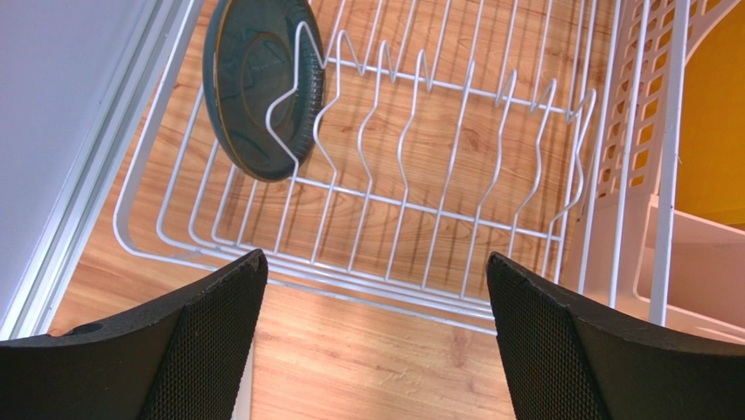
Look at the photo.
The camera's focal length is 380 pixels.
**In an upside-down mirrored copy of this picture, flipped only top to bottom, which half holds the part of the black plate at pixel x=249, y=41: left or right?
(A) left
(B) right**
A

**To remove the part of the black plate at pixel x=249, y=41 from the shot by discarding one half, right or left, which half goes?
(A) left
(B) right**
A

